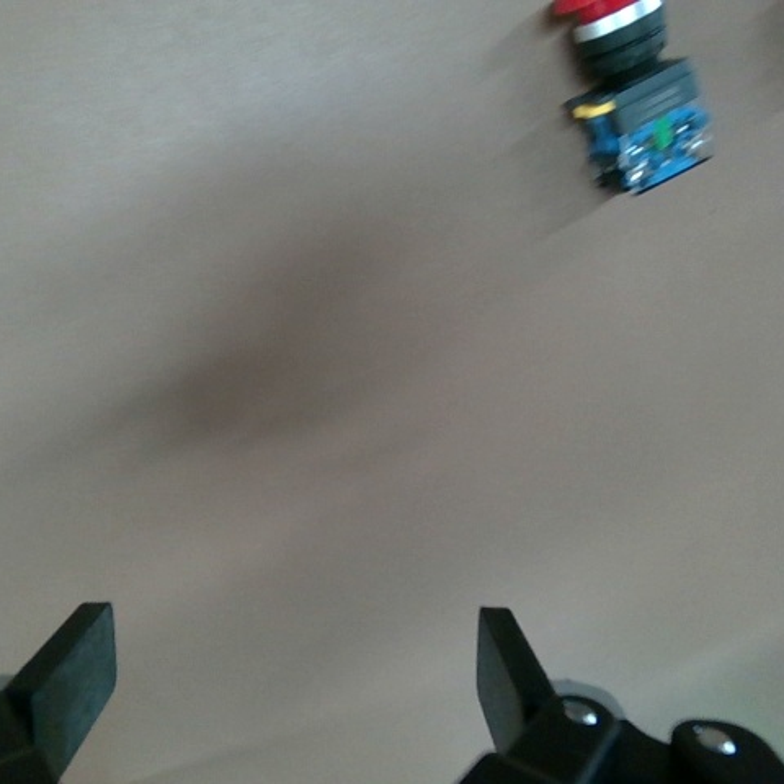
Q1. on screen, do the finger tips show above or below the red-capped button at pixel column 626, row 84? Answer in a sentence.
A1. In the photo, the finger tips are below the red-capped button at pixel column 626, row 84.

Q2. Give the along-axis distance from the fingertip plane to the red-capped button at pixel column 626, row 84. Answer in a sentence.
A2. For the fingertips to be even with the red-capped button at pixel column 626, row 84, the arm must advance 9.1 cm.

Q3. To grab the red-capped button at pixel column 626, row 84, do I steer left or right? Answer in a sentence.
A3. To bring the tool in line with the red-capped button at pixel column 626, row 84, nudge it right.

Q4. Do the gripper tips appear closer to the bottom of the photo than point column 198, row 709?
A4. No.

